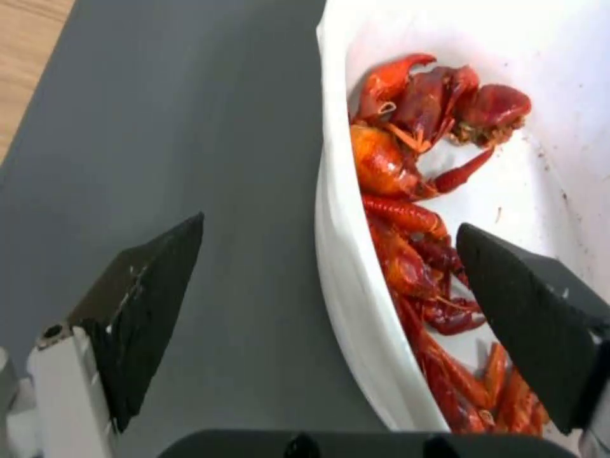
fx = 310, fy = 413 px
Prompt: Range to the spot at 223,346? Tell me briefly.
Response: Looks like 15.4 cm.

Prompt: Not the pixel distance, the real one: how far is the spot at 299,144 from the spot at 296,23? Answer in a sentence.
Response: It's about 7.3 cm.

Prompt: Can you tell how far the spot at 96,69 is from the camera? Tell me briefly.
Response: About 17.6 cm from the camera.

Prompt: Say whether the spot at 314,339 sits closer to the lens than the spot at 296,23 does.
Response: Yes.

